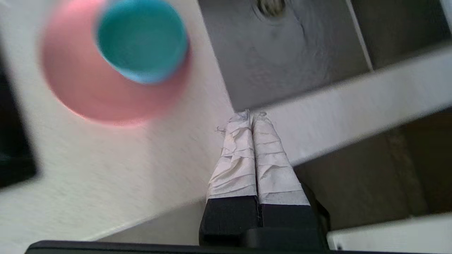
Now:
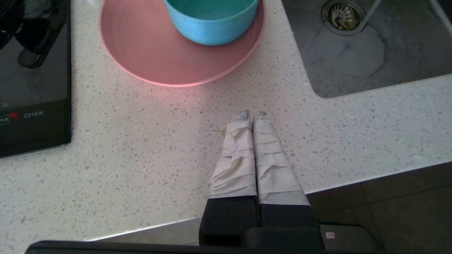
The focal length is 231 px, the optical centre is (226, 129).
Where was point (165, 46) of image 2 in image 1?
[109, 83]
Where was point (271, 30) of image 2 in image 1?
[199, 60]
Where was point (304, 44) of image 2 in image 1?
[227, 72]
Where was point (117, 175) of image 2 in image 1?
[88, 196]
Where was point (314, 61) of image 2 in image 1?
[234, 86]
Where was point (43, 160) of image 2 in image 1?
[19, 193]
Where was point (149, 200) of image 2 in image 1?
[118, 210]
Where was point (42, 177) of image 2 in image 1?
[22, 207]
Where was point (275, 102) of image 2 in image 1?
[206, 124]
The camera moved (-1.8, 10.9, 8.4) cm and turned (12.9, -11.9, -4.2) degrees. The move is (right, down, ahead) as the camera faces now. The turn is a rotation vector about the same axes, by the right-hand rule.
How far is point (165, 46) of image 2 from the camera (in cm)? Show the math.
In image 1: (109, 83)
Lens distortion: small
With the camera's turn undone = (109, 83) rotated by (-12.9, 11.9, 4.2) degrees = (168, 131)
Disparity in y = 131 - 46 = 85 px
Pixels from centre = 131 - 129 = 2 px
Depth = (focal length × move down - pixels from centre × move ahead) / disparity = (231 × 10.9 - 2 × 8.4) / 85 = (2517.9 - 16.8) / 85 = 2501.1 / 85 = 29.4 cm
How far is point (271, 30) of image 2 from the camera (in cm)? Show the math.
In image 1: (199, 60)
Lens distortion: small
With the camera's turn undone = (199, 60) rotated by (-12.9, 11.9, 4.2) degrees = (250, 114)
Disparity in y = 114 - 30 = 84 px
Pixels from centre = 114 - 129 = -15 px
Depth = (focal length × move down - pixels from centre × move ahead) / disparity = (231 × 10.9 - (-15) × 8.4) / 84 = (2517.9 - (-126)) / 84 = 2643.9 / 84 = 31.5 cm
